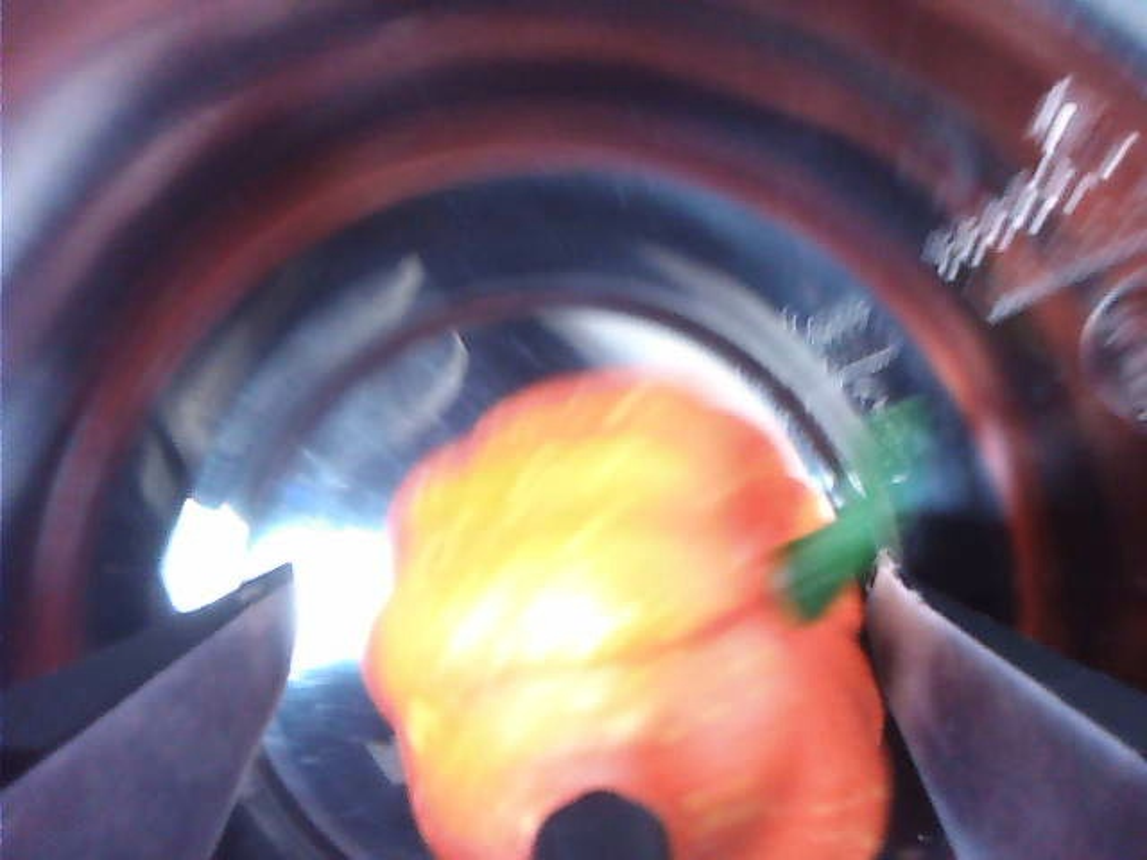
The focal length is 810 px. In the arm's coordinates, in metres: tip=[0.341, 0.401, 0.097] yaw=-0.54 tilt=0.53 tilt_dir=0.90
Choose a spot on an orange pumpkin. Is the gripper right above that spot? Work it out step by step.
Orange pumpkin: pixel (583, 631)
Where the gripper would land: (587, 583)
Error right in the picture ≈ -0.003 m
Error up in the picture ≈ -0.004 m
Picture right, in the arm's axes = (cos(yaw), sin(yaw)) = (cos(-0.54), sin(-0.54)) = (0.858, -0.514)
Picture up, in the arm's axes = (-sin(yaw), cos(yaw)) = (0.514, 0.858)
Move = error right · picture right + error up · picture up = -0.003 · (0.858, -0.514) + (-0.004) · (0.514, 0.858) = (-0.005, -0.002) m
New position = tip + move = (0.341, 0.401) + (-0.005, -0.002) = (0.336, 0.399) m
Length of the move = √((-0.005)² + (-0.002)²) = 0.005 m
Lined up (within 0.02 m)? 0.005 < 0.02, so yes
